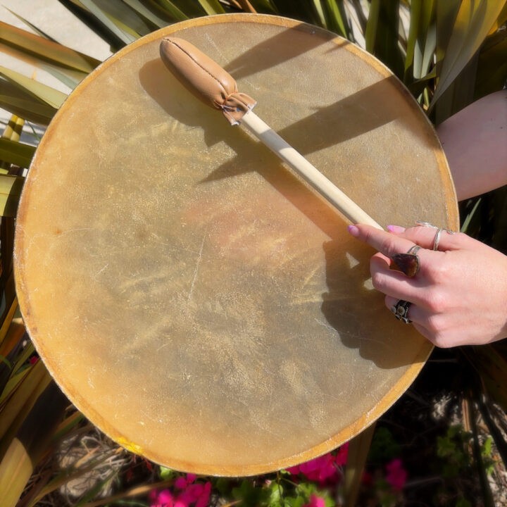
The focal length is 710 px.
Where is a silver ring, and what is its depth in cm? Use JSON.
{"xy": [433, 226], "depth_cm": 58.6}
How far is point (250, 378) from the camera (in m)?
0.592
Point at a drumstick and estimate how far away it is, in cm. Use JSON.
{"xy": [242, 113], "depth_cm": 58.3}
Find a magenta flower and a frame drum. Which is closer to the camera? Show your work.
Magenta flower: pixel (322, 467), depth ~ 79.6 cm
Frame drum: pixel (226, 250), depth ~ 60.2 cm
Comparison: 60.2 < 79.6
Closer to the camera: frame drum
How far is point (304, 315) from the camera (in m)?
0.596
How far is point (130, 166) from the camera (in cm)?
59.9
